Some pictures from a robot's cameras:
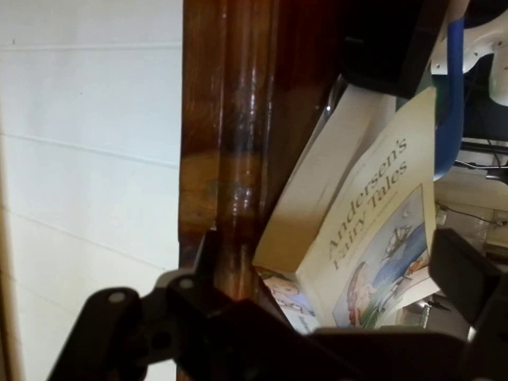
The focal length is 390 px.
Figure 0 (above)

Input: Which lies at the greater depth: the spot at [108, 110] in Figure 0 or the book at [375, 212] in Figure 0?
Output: The spot at [108, 110] in Figure 0.
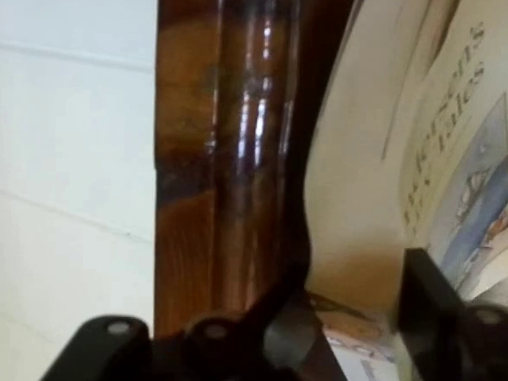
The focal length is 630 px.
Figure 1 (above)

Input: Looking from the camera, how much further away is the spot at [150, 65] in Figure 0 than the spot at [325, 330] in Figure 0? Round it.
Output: 0.18 m.
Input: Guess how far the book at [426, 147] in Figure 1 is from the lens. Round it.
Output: 0.18 m.
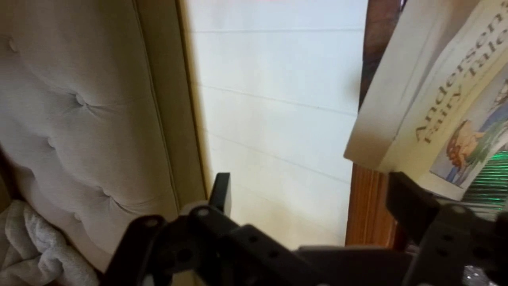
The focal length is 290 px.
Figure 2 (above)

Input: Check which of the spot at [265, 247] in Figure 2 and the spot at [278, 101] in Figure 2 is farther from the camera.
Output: The spot at [278, 101] in Figure 2.
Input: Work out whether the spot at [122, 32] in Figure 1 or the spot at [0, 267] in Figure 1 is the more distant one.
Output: The spot at [0, 267] in Figure 1.
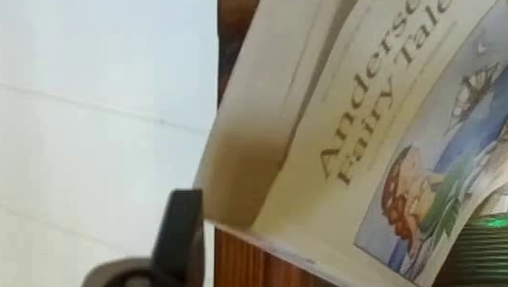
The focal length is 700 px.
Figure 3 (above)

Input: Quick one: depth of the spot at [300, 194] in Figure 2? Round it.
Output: 0.41 m.
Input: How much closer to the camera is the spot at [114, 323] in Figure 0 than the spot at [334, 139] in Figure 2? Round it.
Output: 0.24 m.
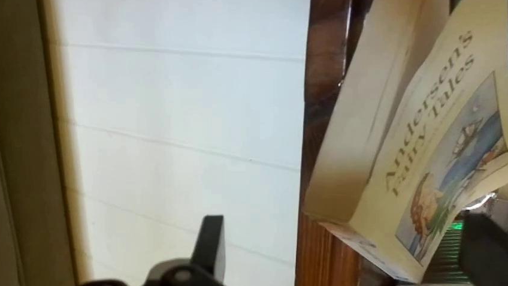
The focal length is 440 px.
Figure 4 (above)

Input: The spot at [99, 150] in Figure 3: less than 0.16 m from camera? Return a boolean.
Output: False
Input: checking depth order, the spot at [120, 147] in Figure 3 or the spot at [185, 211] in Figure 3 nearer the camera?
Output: The spot at [185, 211] in Figure 3.
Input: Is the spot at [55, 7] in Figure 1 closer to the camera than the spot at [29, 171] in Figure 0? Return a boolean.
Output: True
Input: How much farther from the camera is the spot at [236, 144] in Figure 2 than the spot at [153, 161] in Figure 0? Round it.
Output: 0.17 m.
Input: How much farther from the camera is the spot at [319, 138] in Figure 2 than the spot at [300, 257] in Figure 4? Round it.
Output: 0.08 m.
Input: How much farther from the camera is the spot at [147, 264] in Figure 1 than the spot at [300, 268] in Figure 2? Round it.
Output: 0.23 m.
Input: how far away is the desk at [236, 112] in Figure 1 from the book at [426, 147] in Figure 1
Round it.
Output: 0.05 m.
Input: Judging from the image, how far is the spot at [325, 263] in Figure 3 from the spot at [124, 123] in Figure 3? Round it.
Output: 0.18 m.
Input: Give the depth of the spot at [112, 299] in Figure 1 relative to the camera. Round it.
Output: 0.33 m.
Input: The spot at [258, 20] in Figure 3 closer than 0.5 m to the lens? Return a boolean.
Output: True
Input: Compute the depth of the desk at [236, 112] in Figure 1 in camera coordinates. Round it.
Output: 0.17 m.
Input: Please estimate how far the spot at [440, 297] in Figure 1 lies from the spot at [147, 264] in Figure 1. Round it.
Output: 0.19 m.
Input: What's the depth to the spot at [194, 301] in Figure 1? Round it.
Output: 0.19 m.
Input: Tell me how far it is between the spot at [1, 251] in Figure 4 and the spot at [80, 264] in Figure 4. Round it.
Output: 0.11 m.
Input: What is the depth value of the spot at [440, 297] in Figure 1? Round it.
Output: 0.14 m.
